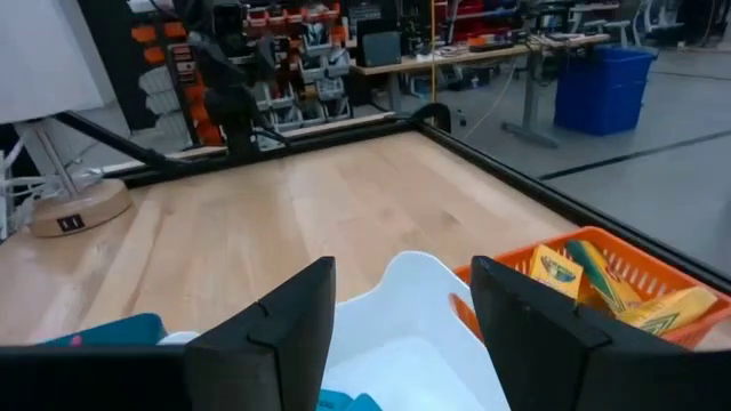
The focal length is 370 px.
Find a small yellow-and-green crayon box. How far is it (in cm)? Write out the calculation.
Location: (554, 270)
Endpoints: (532, 259), (579, 282)
Apparent span = sqrt((579 - 532)^2 + (282 - 259)^2) = 52 px
Real span ≈ 3.7 cm
Distance from the camera = focal length * real span / apparent span = 370 * 3.7 / 52 = 26.3 cm
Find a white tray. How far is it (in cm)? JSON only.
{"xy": [407, 355], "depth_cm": 28.8}
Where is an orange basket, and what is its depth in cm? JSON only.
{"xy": [653, 277], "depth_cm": 27.3}
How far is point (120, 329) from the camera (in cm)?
26.2
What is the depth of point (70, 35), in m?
0.52
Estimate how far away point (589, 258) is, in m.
0.29
